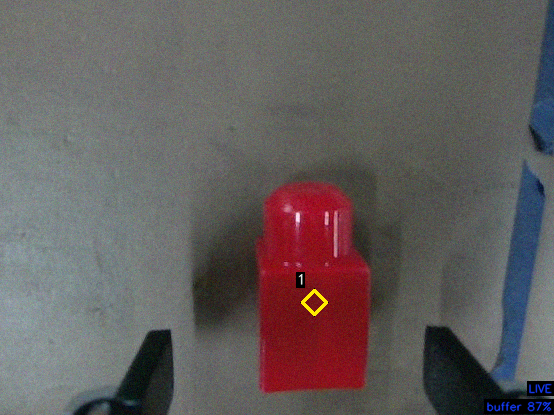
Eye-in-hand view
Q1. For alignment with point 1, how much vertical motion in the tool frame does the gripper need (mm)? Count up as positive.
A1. 26

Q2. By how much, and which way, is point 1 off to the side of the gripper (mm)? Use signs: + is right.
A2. 3

